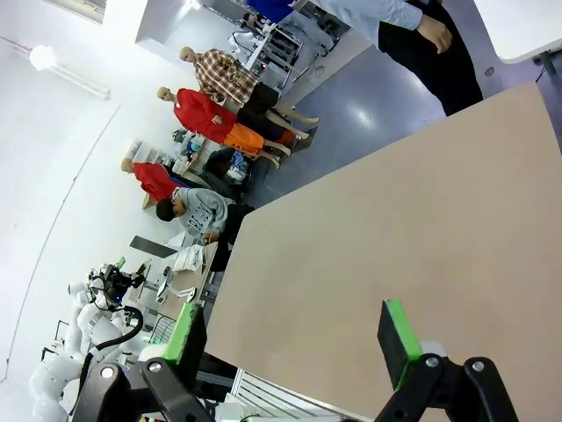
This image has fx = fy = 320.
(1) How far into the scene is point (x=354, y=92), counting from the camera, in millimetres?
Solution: roughly 2970 millimetres
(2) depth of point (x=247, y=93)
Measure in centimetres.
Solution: roughly 311.8 centimetres
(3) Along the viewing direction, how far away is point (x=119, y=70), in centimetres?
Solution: roughly 398.2 centimetres
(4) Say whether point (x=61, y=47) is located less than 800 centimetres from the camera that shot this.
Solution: yes
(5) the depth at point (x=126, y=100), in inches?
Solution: roughly 164.6 inches
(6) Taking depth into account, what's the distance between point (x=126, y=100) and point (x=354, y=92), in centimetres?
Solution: roughly 334.8 centimetres
